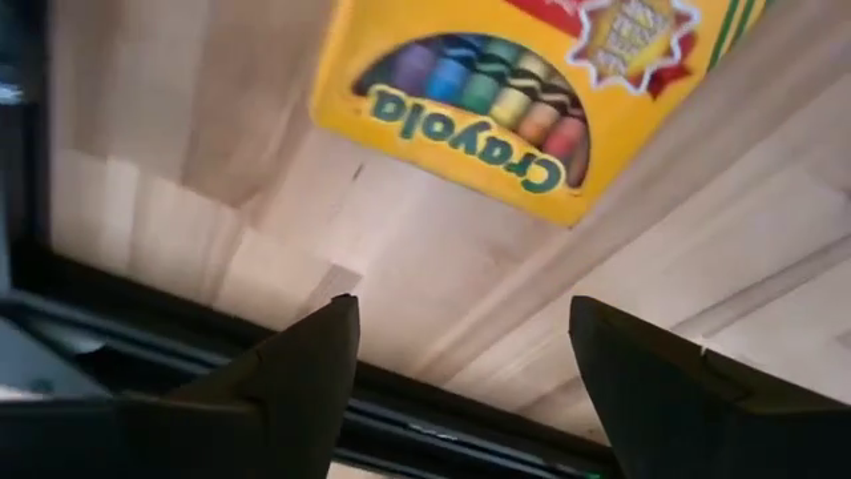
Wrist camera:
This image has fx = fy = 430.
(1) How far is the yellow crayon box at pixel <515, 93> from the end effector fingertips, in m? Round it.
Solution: 0.05 meters
